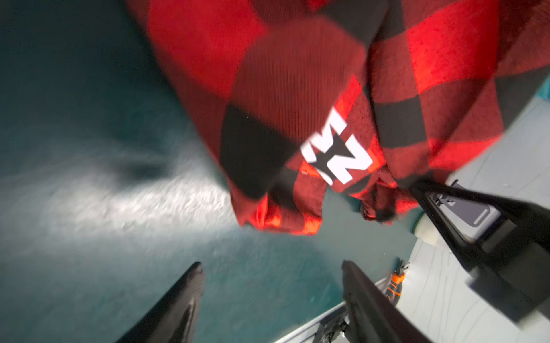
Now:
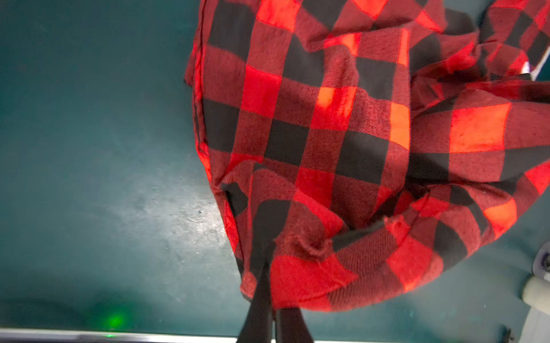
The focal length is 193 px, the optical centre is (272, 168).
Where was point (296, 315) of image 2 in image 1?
on the gripper
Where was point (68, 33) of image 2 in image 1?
out of view
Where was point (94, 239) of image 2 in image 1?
out of view
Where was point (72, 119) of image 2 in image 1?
out of view
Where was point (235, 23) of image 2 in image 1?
out of view
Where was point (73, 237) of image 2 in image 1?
out of view
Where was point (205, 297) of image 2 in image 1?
out of view
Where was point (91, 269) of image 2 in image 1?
out of view
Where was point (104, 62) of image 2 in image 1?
out of view
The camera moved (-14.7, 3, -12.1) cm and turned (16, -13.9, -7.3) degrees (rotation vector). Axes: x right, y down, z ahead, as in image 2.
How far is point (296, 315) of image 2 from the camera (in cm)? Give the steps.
Same point in image 1: it moves with the camera, so can't triangulate
Depth: about 6.5 cm
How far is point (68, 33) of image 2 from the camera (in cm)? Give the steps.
Same point in image 1: out of view, so can't triangulate
Depth: about 14.8 cm
